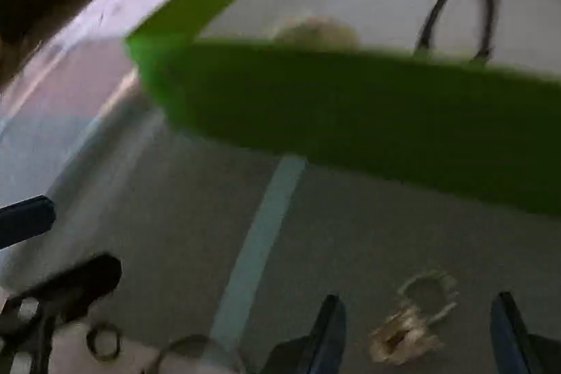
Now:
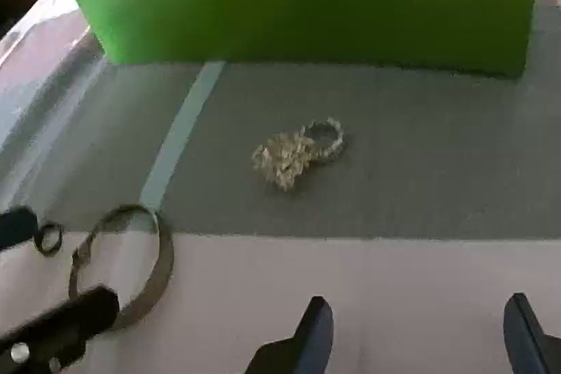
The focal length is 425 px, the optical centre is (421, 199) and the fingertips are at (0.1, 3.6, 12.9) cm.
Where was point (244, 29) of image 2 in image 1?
[330, 132]
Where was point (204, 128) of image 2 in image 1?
[287, 249]
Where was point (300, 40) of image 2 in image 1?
[399, 162]
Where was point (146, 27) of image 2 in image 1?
[213, 100]
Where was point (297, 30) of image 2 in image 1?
[397, 152]
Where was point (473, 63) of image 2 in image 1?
out of view
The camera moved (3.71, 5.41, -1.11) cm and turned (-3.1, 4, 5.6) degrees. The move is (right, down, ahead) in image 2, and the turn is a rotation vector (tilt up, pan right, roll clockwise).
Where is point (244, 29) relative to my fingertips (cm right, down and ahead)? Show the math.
In image 1: (330, 132)
Lens distortion: too large to triangulate
Estimated depth ≈ 19.3 cm
Right of the camera ≈ -9.1 cm
Down from the camera ≈ -8.7 cm
Offset = (right, down, depth) - fingertips = (-9.1, -8.7, 19.3) - (0.1, 3.6, 12.9) = (-9.2, -12.3, 6.4) cm
Between the fingers? no
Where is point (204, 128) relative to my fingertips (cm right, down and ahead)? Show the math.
In image 1: (287, 249)
Lens distortion: too large to triangulate
Estimated depth ≈ 18.9 cm
Right of the camera ≈ -10.7 cm
Down from the camera ≈ -3.5 cm
Offset = (right, down, depth) - fingertips = (-10.7, -3.5, 18.9) - (0.1, 3.6, 12.9) = (-10.8, -7.1, 6.0) cm
Between the fingers? no
